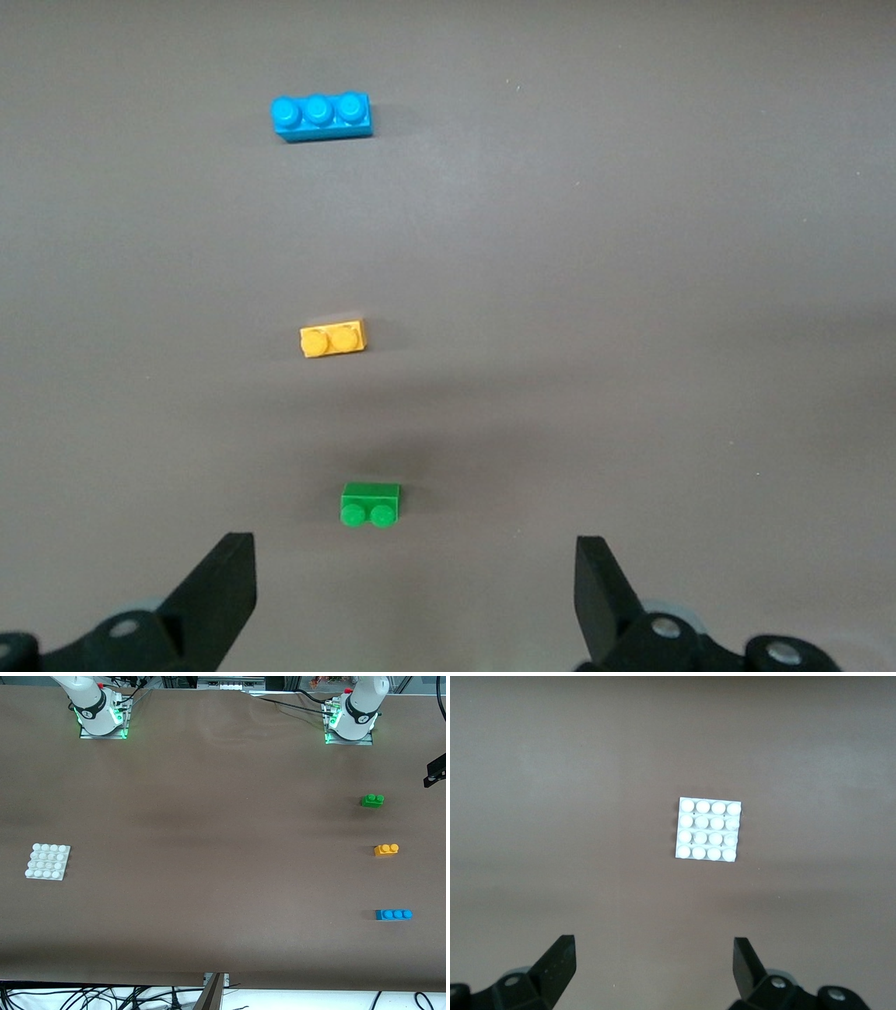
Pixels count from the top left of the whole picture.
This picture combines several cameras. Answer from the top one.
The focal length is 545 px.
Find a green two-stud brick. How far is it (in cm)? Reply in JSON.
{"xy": [371, 506], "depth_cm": 59.9}
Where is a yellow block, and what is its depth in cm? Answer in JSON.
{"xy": [333, 340], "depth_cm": 56.1}
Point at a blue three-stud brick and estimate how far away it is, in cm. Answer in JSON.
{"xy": [323, 115], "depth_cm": 52.1}
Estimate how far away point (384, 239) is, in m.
0.59
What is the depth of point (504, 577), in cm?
66.3
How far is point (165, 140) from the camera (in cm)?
56.4
